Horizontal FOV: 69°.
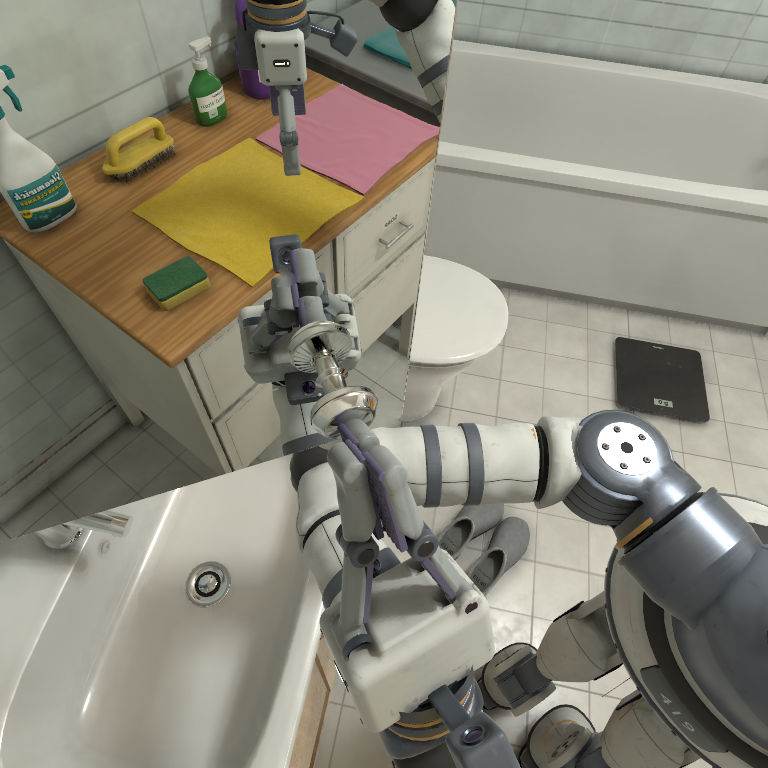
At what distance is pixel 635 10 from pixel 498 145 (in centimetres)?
62.6

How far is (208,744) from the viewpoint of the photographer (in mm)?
721

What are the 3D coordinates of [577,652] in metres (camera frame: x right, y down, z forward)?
(0.310, 0.431, 0.900)

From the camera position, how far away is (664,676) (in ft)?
1.912

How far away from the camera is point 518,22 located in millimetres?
2029

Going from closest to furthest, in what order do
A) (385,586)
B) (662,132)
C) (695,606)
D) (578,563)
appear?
(385,586)
(695,606)
(578,563)
(662,132)

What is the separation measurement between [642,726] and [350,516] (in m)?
0.852

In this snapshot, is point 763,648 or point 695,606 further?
point 695,606

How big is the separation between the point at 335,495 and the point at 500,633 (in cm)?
117.3

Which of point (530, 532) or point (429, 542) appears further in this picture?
point (530, 532)

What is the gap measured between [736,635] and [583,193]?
1533mm

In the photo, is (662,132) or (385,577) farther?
(662,132)

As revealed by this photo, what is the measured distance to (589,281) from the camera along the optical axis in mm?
2016

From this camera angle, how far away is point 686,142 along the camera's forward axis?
2.162 m

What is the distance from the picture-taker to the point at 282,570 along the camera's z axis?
849 mm

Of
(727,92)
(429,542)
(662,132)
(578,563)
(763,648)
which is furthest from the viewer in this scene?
(662,132)

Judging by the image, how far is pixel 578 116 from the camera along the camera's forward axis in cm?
217.2

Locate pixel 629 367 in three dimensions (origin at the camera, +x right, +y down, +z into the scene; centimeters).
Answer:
(85.1, -5.7, 194.5)

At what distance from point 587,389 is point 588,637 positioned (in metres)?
1.147

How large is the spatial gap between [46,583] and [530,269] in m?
1.760

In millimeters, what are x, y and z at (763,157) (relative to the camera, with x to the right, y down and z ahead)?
(1401, -836, 2072)

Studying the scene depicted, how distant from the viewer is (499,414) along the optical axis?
1.845 metres

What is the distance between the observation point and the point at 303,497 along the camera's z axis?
518 millimetres
